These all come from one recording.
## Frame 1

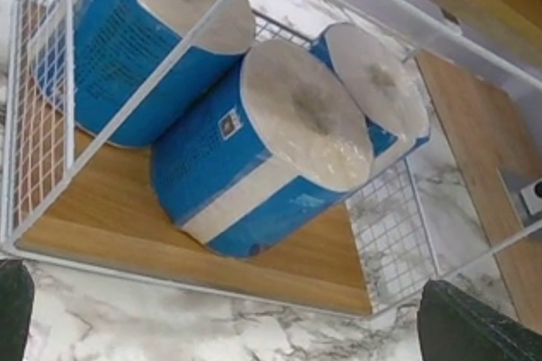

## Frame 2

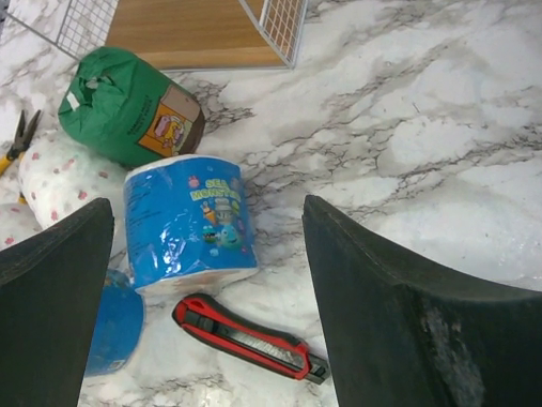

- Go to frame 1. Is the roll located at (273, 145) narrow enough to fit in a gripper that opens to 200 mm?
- Yep.
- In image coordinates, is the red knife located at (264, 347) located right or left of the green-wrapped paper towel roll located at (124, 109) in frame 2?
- Right.
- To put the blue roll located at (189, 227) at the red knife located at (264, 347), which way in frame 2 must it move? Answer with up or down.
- Down.
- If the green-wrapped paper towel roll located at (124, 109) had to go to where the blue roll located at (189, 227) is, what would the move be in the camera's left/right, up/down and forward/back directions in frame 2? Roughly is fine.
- 63 mm to the right, 99 mm down, 51 mm back.
